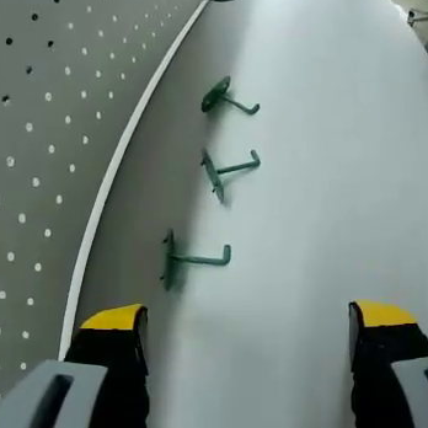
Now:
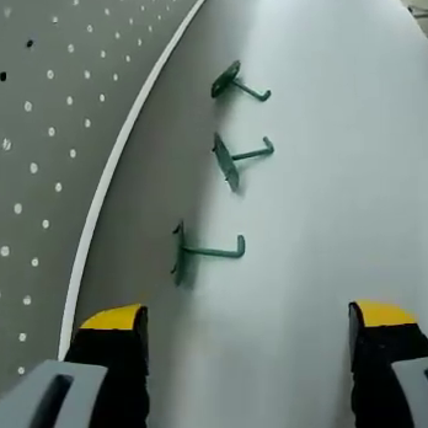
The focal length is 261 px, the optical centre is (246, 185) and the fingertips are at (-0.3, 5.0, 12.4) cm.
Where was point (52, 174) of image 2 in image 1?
[53, 187]
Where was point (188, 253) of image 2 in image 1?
[176, 261]
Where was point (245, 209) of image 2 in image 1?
[232, 219]
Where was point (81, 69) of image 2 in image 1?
[78, 89]
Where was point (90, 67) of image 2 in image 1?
[86, 86]
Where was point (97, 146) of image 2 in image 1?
[95, 162]
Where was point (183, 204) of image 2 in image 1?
[176, 214]
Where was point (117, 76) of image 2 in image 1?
[112, 94]
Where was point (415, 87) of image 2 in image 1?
[406, 95]
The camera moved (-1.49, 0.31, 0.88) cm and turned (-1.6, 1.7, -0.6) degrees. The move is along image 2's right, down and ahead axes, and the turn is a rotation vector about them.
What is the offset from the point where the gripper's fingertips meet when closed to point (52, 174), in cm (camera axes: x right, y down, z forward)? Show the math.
Same point in image 1: (53, 187)
Lens distortion: too large to triangulate
Estimated depth: about 13.2 cm
Right of the camera: about -12.3 cm
Down from the camera: about -0.8 cm
Offset = (right, down, depth) - fingertips = (-12.3, -0.8, 13.2) - (-0.3, 5.0, 12.4) = (-12.0, -5.8, 0.8) cm
Would closing now pinch that exact spot? no
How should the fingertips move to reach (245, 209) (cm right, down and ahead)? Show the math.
Same point in image 1: (232, 219)
Lens distortion: small
Corrected for the turn = (232, 219) rotated by (1.6, -1.7, 0.6) degrees = (224, 211)
Disparity in x = 224 - 245 = -21 px
Pixels from centre = 224 - 246 = -22 px
Depth = (focal length * move right - pixels from centre * move ahead) / disparity = (261 * (-1.49) - (-22) * 0.88) / (-21) = (-388.89 - (-19.36)) / (-21) = -369.53 / (-21) = 17.6 cm
Right of the camera = (x - centre x) * depth / focal length = (245 - 246) * 17.6 / 261 = -0.1 cm
Down from the camera = (y - centre y) * depth / focal length = (209 - 185) * 17.6 / 261 = 1.6 cm
Offset = (right, down, depth) - fingertips = (-0.1, 1.6, 17.6) - (-0.3, 5.0, 12.4) = (0.2, -3.4, 5.2) cm
Would closing now pinch that exact spot? no
